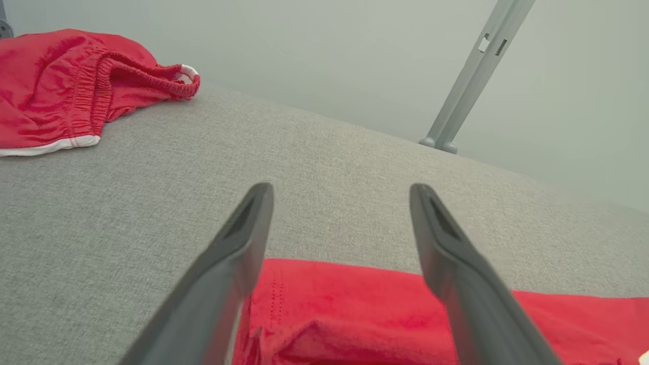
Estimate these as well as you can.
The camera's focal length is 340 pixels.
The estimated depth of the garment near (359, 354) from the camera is 19.0 cm.
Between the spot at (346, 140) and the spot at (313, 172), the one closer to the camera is the spot at (313, 172).
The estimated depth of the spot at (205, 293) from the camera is 6.9 cm.
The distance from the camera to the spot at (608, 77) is 72.2 cm.
